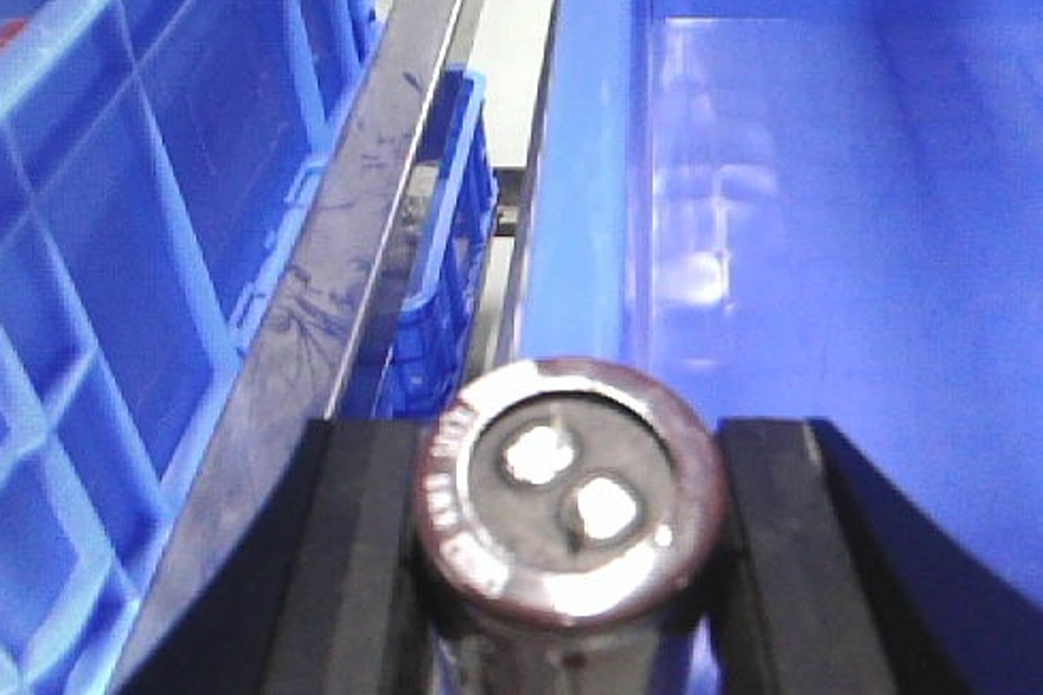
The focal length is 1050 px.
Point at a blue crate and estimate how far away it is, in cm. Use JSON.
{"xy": [90, 212], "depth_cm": 28.3}
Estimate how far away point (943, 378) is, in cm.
37.2
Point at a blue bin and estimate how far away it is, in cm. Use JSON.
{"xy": [896, 160], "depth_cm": 46.4}
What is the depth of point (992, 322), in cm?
39.1
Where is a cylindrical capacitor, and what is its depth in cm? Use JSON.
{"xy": [570, 480], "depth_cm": 9.5}
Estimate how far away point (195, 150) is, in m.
0.352
